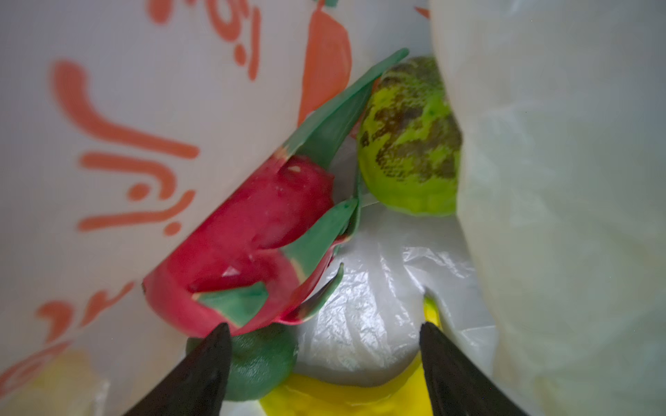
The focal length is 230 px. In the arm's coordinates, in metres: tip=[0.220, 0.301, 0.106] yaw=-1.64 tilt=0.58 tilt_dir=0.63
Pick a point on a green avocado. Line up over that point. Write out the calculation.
Green avocado: pixel (264, 350)
Going straight down, the gripper lands at: (369, 266)
Error right in the picture ≈ -0.061 m
Error up in the picture ≈ -0.047 m
Picture right, in the arm's axes = (cos(yaw), sin(yaw)) = (cos(-1.64), sin(-1.64)) = (-0.069, -0.998)
Picture up, in the arm's axes = (-sin(yaw), cos(yaw)) = (0.998, -0.069)
Move = error right × picture right + error up × picture up = -0.061 × (-0.069, -0.998) + (-0.047) × (0.998, -0.069) = (-0.043, 0.064) m
Goal = tip + move = (0.220, 0.301) + (-0.043, 0.064) = (0.177, 0.365) m
Length of the move = √((-0.043)² + 0.064²) = 0.077 m
Lined up before the move (within 0.02 m)? 0.077 ≥ 0.02, so no
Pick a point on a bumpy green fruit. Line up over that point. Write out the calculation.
Bumpy green fruit: pixel (410, 137)
Going straight down, the gripper lands at: (369, 266)
Error right in the picture ≈ 0.032 m
Error up in the picture ≈ 0.075 m
Picture right, in the arm's axes = (cos(yaw), sin(yaw)) = (cos(-1.64), sin(-1.64)) = (-0.069, -0.998)
Picture up, in the arm's axes = (-sin(yaw), cos(yaw)) = (0.998, -0.069)
Move = error right × picture right + error up × picture up = 0.032 × (-0.069, -0.998) + 0.075 × (0.998, -0.069) = (0.073, -0.037) m
Goal = tip + move = (0.220, 0.301) + (0.073, -0.037) = (0.293, 0.264) m
Length of the move = √(0.073² + (-0.037)²) = 0.082 m
Lined up before the move (within 0.02 m)? 0.082 ≥ 0.02, so no
